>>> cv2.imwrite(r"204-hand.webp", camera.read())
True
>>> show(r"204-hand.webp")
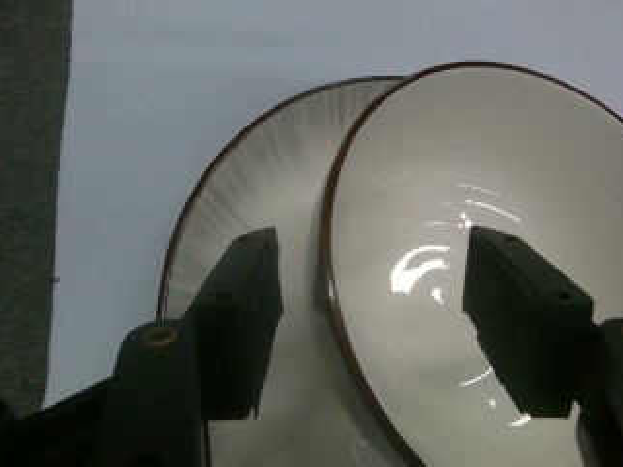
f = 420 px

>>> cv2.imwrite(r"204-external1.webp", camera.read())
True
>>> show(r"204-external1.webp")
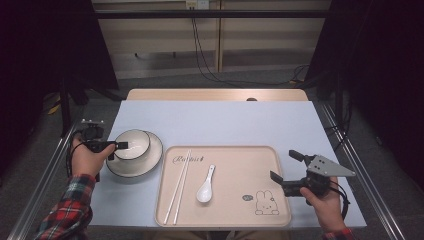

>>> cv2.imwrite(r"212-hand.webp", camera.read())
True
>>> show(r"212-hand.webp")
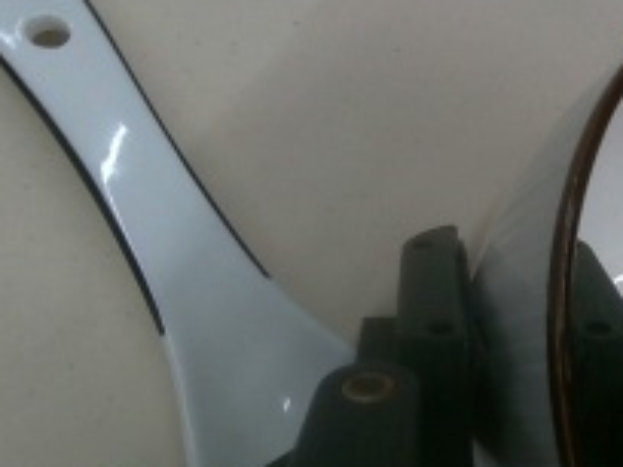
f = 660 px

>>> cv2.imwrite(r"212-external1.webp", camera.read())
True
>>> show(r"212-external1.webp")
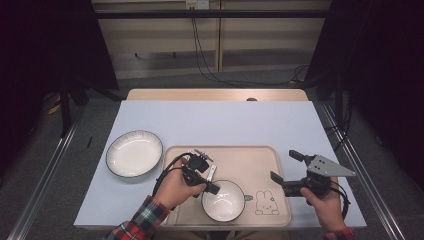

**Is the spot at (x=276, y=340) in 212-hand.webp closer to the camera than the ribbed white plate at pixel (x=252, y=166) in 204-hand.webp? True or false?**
true

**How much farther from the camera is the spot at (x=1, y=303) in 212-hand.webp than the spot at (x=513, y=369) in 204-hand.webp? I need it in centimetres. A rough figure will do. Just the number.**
3

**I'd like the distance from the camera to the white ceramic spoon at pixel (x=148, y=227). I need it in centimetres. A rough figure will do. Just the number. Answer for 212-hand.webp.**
12

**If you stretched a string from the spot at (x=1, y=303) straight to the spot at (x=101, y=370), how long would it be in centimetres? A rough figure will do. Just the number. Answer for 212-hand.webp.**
2

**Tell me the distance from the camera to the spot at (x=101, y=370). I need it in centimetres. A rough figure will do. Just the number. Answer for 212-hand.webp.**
11

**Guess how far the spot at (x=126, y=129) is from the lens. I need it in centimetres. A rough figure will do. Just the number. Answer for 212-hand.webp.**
12

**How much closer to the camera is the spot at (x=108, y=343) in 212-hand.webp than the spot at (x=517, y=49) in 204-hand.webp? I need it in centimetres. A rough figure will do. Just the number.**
11

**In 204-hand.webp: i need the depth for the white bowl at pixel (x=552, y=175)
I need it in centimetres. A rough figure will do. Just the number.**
13

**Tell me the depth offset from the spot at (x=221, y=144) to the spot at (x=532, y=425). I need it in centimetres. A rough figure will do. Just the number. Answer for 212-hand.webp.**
-6

